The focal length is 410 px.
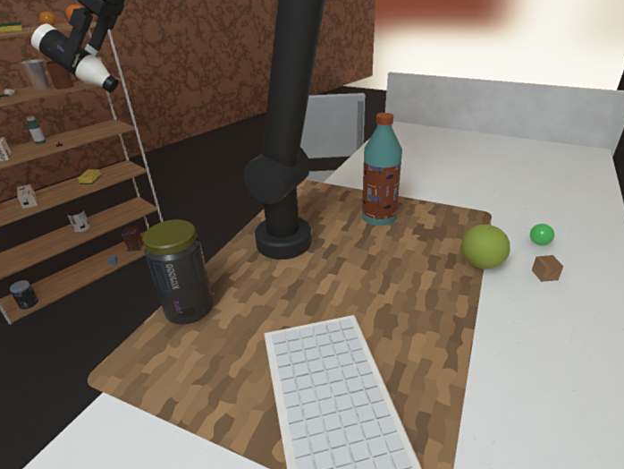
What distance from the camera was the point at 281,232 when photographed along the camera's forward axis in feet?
2.330

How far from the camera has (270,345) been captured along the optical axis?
0.547 m

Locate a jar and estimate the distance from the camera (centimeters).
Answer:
(179, 270), 54.4 centimeters

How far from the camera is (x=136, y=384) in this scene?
522 mm

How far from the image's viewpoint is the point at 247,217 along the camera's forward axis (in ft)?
8.663

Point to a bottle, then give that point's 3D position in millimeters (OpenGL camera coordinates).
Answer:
(382, 174), at (127, 110, -736)

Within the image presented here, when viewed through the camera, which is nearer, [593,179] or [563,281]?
[563,281]

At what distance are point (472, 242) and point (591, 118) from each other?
696 millimetres

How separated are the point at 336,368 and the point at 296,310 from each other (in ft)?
0.427

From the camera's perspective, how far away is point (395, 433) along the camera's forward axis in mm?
440

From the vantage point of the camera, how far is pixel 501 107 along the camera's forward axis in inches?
44.64

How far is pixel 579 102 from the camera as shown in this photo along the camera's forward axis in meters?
1.041

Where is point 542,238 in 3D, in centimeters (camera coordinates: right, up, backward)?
(40.2, -0.7, -70.4)

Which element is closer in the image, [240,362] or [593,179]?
[240,362]

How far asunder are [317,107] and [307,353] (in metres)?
1.572

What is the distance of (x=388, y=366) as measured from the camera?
528 mm

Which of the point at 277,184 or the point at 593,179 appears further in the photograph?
the point at 593,179

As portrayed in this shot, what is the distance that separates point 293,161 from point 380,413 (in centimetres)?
37.9

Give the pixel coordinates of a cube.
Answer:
(547, 268)

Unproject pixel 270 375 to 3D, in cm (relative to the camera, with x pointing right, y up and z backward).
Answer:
(-5.3, -17.8, -52.4)
